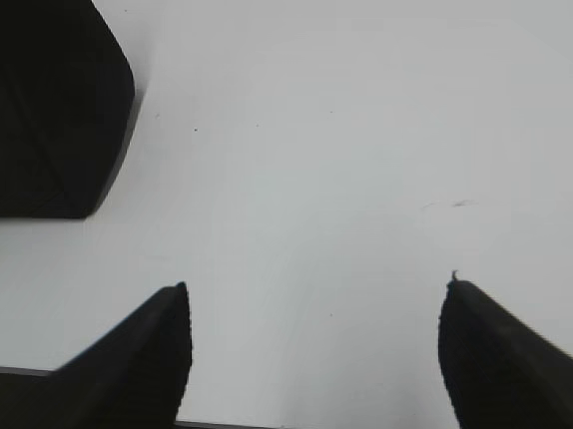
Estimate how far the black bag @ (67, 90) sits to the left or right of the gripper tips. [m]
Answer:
Left 0.164 m
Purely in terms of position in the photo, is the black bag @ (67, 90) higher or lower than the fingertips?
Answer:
Higher
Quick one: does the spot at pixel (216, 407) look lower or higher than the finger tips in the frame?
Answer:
Lower
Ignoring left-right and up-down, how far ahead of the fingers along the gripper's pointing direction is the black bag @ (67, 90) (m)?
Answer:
0.247 m
